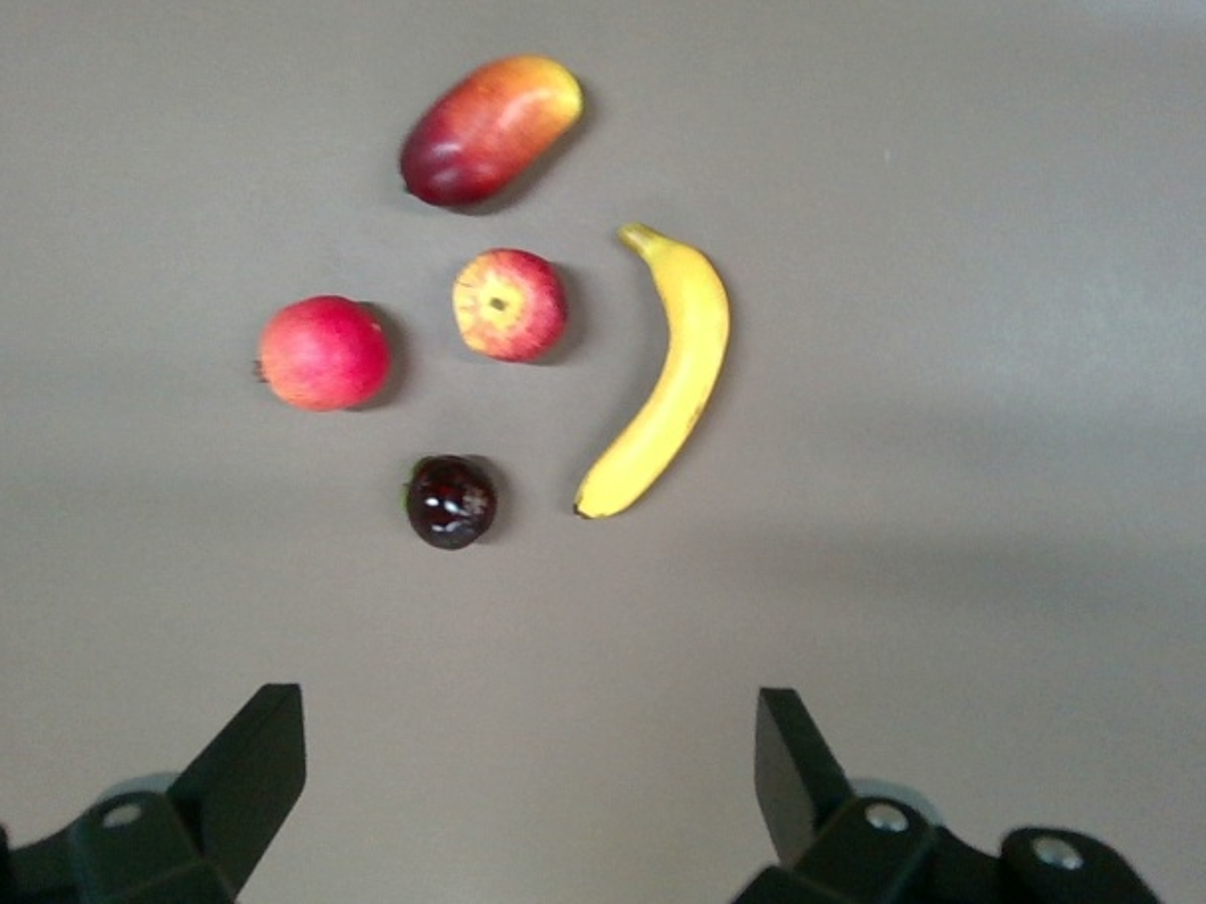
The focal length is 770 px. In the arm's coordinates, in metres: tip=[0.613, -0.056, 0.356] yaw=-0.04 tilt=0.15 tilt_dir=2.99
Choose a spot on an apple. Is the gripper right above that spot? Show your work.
Apple: pixel (506, 294)
Spot straight below the gripper: (638, 496)
Offset right in the image ≈ -0.074 m
Offset up in the image ≈ 0.125 m
Image right, in the arm's axes = (cos(yaw), sin(yaw)) = (cos(-0.04), sin(-0.04)) = (0.999, -0.040)
Image up, in the arm's axes = (-sin(yaw), cos(yaw)) = (0.040, 0.999)
Move = offset right × image right + offset up × image up = -0.074 × (0.999, -0.040) + 0.125 × (0.040, 0.999) = (-0.069, 0.128) m
Target = tip + move = (0.613, -0.056) + (-0.069, 0.128) = (0.544, 0.072) m
Distance to move = √((-0.069)² + 0.128²) = 0.145 m
Lined up (within 0.02 m)? 0.145 ≥ 0.02, so no
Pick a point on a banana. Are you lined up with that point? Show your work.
Banana: pixel (635, 458)
Spot straight below the gripper: (638, 496)
Offset right in the image ≈ -0.001 m
Offset up in the image ≈ 0.025 m
Image right, in the arm's axes = (cos(yaw), sin(yaw)) = (cos(-0.04), sin(-0.04)) = (0.999, -0.040)
Image up, in the arm's axes = (-sin(yaw), cos(yaw)) = (0.040, 0.999)
Move = offset right × image right + offset up × image up = -0.001 × (0.999, -0.040) + 0.025 × (0.040, 0.999) = (0.000, 0.025) m
Target = tip + move = (0.613, -0.056) + (0.000, 0.025) = (0.613, -0.031) m
Distance to move = √(0.000² + 0.025²) = 0.025 m
Lined up (within 0.02 m)? 0.025 ≥ 0.02, so no
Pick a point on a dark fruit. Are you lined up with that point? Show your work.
Dark fruit: pixel (449, 502)
Spot straight below the gripper: (638, 496)
Offset right in the image ≈ -0.118 m
Offset up in the image ≈ -0.002 m
Image right, in the arm's axes = (cos(yaw), sin(yaw)) = (cos(-0.04), sin(-0.04)) = (0.999, -0.040)
Image up, in the arm's axes = (-sin(yaw), cos(yaw)) = (0.040, 0.999)
Move = offset right × image right + offset up × image up = -0.118 × (0.999, -0.040) + (-0.002) × (0.040, 0.999) = (-0.118, 0.003) m
Target = tip + move = (0.613, -0.056) + (-0.118, 0.003) = (0.495, -0.053) m
Distance to move = √((-0.118)² + 0.003²) = 0.118 m
Lined up (within 0.02 m)? 0.118 ≥ 0.02, so no
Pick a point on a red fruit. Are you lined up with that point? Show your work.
Red fruit: pixel (322, 347)
Spot straight below the gripper: (638, 496)
Offset right in the image ≈ -0.189 m
Offset up in the image ≈ 0.097 m
Image right, in the arm's axes = (cos(yaw), sin(yaw)) = (cos(-0.04), sin(-0.04)) = (0.999, -0.040)
Image up, in the arm's axes = (-sin(yaw), cos(yaw)) = (0.040, 0.999)
Move = offset right × image right + offset up × image up = -0.189 × (0.999, -0.040) + 0.097 × (0.040, 0.999) = (-0.185, 0.104) m
Target = tip + move = (0.613, -0.056) + (-0.185, 0.104) = (0.428, 0.048) m
Distance to move = √((-0.185)² + 0.104²) = 0.212 m
Lined up (within 0.02 m)? 0.212 ≥ 0.02, so no
